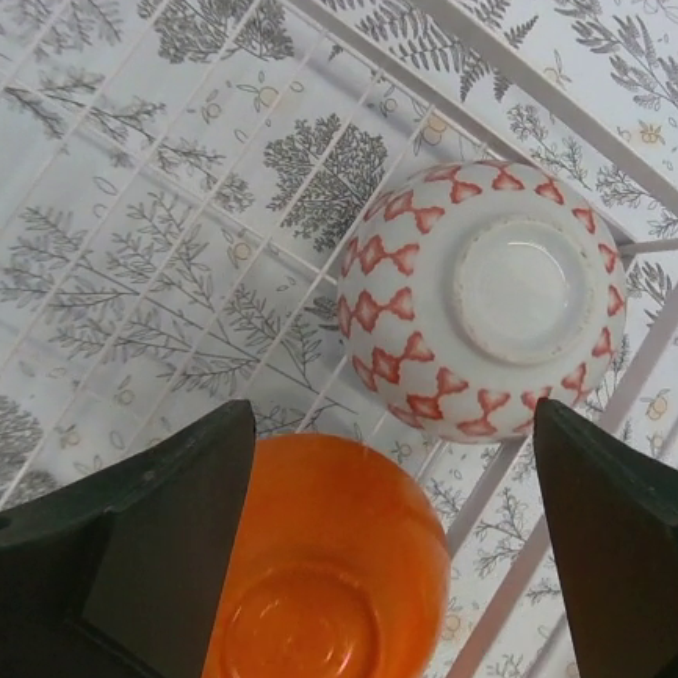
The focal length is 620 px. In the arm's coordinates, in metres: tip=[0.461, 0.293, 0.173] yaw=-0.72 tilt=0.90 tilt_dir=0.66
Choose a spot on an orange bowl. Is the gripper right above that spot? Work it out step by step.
Orange bowl: pixel (332, 600)
Going straight down, the gripper lands at: (324, 376)
Gap right in the image ~ -0.008 m
Gap up in the image ~ -0.065 m
Image right, in the arm's axes = (cos(yaw), sin(yaw)) = (cos(-0.72), sin(-0.72)) = (0.752, -0.659)
Image up, in the arm's axes = (-sin(yaw), cos(yaw)) = (0.659, 0.752)
Move = gap right * image right + gap up * image up = -0.008 * (0.752, -0.659) + (-0.065) * (0.659, 0.752) = (-0.049, -0.044) m
Goal = tip + move = (0.461, 0.293) + (-0.049, -0.044) = (0.412, 0.249) m
Distance to move = sqrt((-0.049)**2 + (-0.044)**2) = 0.066 m
Lined up (within 0.02 m)? 0.066 >= 0.02, so no
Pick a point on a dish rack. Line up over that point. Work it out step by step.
Dish rack: pixel (33, 349)
Going straight down, the gripper lands at: (324, 376)
Gap right in the image ~ -0.125 m
Gap up in the image ~ 0.012 m
Image right, in the arm's axes = (cos(yaw), sin(yaw)) = (cos(-0.72), sin(-0.72)) = (0.752, -0.659)
Image up, in the arm's axes = (-sin(yaw), cos(yaw)) = (0.659, 0.752)
Move = gap right * image right + gap up * image up = -0.125 * (0.752, -0.659) + 0.012 * (0.659, 0.752) = (-0.086, 0.091) m
Goal = tip + move = (0.461, 0.293) + (-0.086, 0.091) = (0.375, 0.384) m
Distance to move = sqrt((-0.086)**2 + 0.091**2) = 0.125 m
Lined up to begin with (within 0.02 m)? 0.125 >= 0.02, so no
